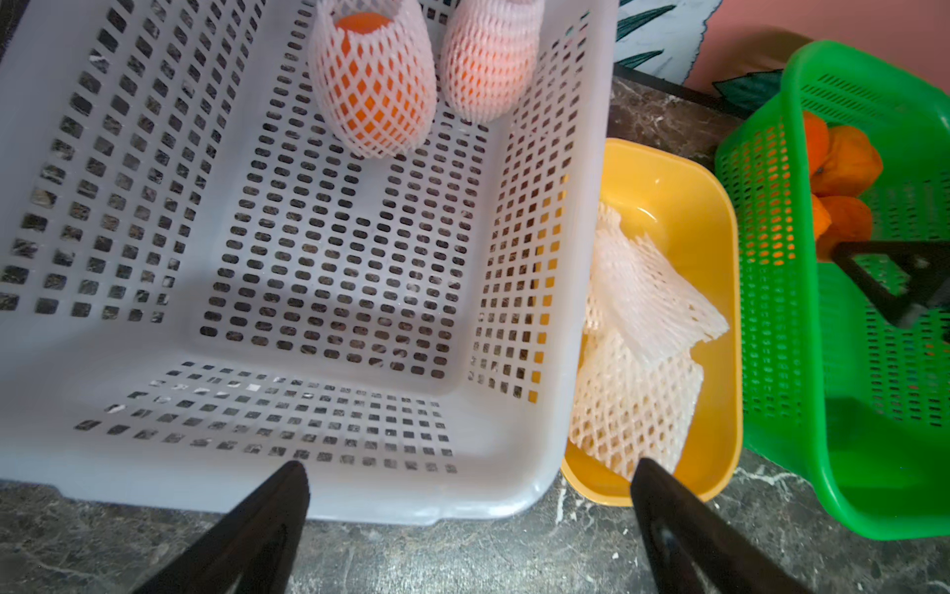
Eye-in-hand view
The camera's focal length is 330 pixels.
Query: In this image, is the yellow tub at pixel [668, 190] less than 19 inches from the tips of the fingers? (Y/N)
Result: Y.
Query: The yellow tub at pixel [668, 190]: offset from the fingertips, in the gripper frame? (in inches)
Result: Right 7.1 inches / up 1.0 inches / forward 9.4 inches.
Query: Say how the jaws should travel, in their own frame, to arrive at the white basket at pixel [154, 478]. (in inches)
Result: Left 4.8 inches / down 1.3 inches / forward 0.8 inches.
